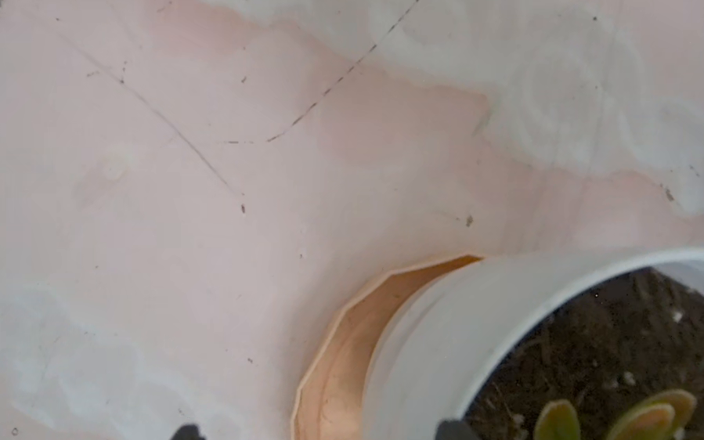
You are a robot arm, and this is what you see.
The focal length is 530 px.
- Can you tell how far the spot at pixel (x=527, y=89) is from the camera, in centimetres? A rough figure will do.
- 23 centimetres
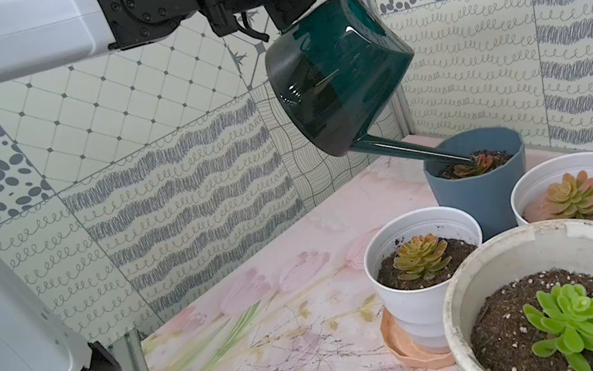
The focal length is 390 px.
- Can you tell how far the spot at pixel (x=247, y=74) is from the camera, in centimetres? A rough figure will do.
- 82 centimetres
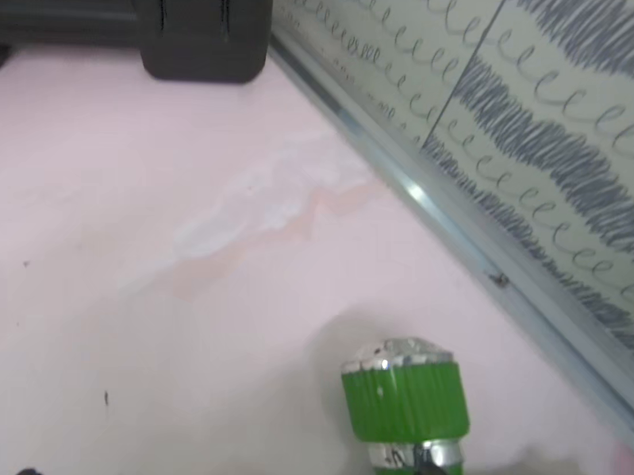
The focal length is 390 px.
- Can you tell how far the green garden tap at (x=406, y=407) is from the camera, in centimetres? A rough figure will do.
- 13 centimetres
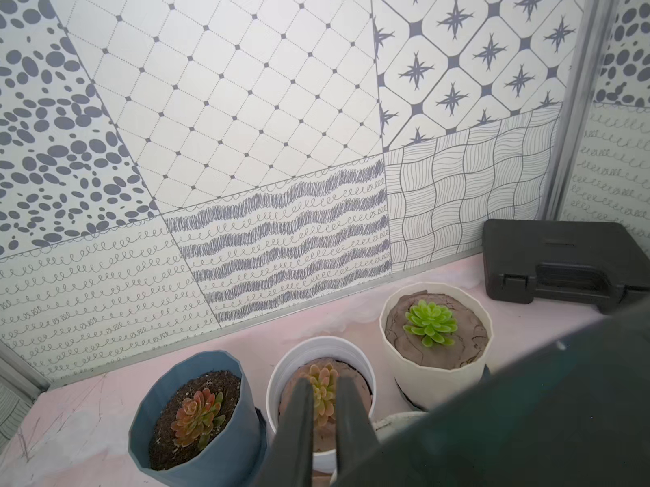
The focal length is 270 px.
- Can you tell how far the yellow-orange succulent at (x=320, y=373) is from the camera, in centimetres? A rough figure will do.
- 33 centimetres
